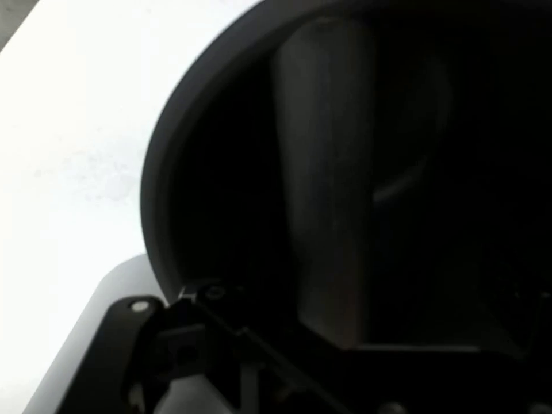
How much distance separates the camera from the point at x=173, y=81? Roughly is fine. Spell it out. Answer: Twenty-four centimetres.
How much distance separates the camera from the point at x=103, y=199? Roughly is fine. Spell it out. Answer: Twenty-eight centimetres.
How much distance separates the camera from the point at x=52, y=194? Roughly is fine. Spell it out. Answer: Twenty-eight centimetres.
How much distance separates the camera from the point at x=47, y=104? Roughly is fine. Spell it out. Answer: Twenty-five centimetres.
How much distance separates the camera from the point at x=74, y=199? Roughly is fine. Spell it out. Answer: Twenty-eight centimetres.
How much distance separates the camera from the point at x=89, y=223? Roughly is fine. Spell it out. Answer: Twenty-nine centimetres.
